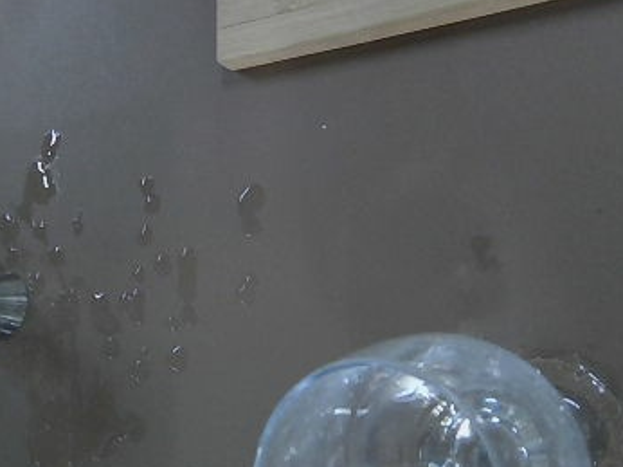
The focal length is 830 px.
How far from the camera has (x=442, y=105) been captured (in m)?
0.412

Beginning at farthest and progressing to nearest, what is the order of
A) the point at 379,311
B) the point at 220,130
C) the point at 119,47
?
the point at 119,47 > the point at 220,130 > the point at 379,311

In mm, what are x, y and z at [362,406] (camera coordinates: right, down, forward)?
(12, 40, 202)

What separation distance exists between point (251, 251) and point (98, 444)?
0.475 ft

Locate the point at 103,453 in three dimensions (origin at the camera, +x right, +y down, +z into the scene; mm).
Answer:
(-118, 124, 477)

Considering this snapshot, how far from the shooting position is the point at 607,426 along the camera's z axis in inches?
14.24

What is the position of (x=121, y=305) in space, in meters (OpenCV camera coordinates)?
(-0.111, 0.042, 0.485)

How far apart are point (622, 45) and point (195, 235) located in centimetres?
23.9

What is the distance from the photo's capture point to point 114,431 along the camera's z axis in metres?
0.475

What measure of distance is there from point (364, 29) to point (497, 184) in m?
0.103

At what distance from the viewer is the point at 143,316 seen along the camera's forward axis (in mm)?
477

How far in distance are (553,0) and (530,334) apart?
155 millimetres

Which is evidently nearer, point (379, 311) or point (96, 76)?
point (379, 311)

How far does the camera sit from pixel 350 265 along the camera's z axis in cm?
42.3

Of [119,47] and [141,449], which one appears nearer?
[141,449]

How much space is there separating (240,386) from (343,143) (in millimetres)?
138

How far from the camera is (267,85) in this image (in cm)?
46.0

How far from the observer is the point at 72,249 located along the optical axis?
1.669 ft

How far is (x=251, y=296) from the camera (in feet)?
1.467

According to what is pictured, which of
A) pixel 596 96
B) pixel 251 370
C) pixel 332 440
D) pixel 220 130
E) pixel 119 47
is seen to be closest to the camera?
pixel 332 440

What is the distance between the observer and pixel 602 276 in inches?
14.56

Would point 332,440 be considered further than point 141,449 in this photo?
No

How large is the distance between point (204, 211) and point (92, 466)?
0.518 ft
